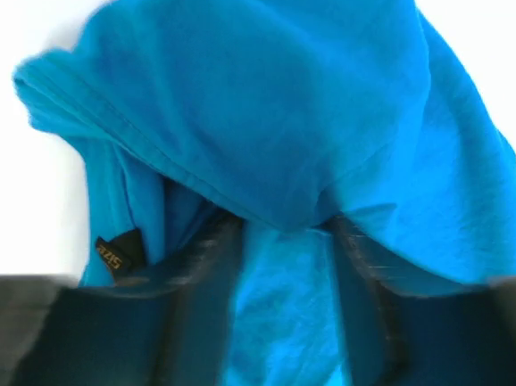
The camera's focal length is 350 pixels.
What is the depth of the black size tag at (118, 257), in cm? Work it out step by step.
Real size ≈ 1.7 cm
Edges: (103, 261), (143, 251)
Apparent size = √((143 - 103)² + (261 - 251)²) = 41 px
Distance = focal length × real size / apparent size = 350 × 1.7 / 41 = 14.5 cm
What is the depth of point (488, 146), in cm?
15.3
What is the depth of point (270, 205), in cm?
13.5
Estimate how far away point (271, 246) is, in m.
0.146
